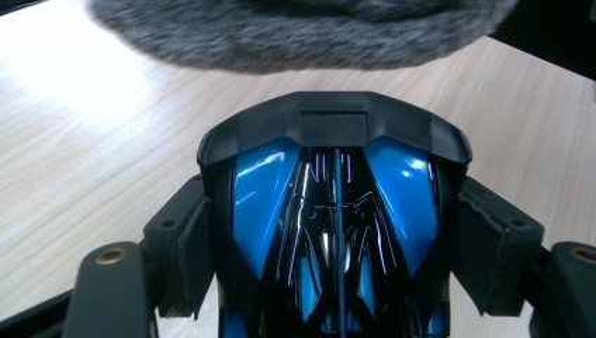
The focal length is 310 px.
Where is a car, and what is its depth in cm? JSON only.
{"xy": [260, 204], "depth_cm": 7.4}
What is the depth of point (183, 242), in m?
0.062
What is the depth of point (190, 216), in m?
0.069
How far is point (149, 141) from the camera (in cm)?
22.6
